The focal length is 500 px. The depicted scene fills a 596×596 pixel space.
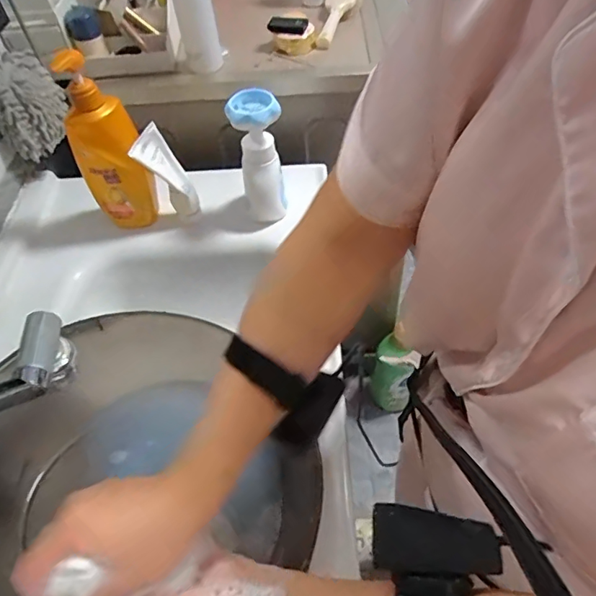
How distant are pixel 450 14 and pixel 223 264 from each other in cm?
57.3

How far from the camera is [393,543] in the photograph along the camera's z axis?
0.29 metres

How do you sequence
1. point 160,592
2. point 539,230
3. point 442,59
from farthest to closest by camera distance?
point 160,592
point 442,59
point 539,230

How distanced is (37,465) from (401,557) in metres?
0.47

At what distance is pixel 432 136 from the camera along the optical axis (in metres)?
0.28

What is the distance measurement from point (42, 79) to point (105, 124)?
22.6 cm

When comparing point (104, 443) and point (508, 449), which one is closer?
point (508, 449)

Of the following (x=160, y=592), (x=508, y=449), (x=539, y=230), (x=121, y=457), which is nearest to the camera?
(x=539, y=230)

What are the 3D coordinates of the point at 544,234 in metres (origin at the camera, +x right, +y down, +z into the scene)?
(0.108, -0.028, 0.217)

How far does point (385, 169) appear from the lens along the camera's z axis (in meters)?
0.31

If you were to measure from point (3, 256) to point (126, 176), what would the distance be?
22.3 centimetres

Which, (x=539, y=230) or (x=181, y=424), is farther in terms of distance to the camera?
(x=181, y=424)

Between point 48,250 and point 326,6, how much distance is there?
0.68 metres

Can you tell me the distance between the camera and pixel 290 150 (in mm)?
890

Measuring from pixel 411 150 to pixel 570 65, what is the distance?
0.12 meters

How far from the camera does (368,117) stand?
30.6 centimetres

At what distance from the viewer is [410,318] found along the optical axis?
14.23 inches

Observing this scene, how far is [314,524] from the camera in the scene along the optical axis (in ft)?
1.59

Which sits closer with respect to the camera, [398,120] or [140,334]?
[398,120]

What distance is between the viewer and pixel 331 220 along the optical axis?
1.133ft

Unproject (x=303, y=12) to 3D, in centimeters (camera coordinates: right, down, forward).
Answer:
(1.1, -56.6, 97.8)

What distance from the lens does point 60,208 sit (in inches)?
32.24

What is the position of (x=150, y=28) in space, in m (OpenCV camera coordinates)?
(-0.250, -0.459, 0.840)
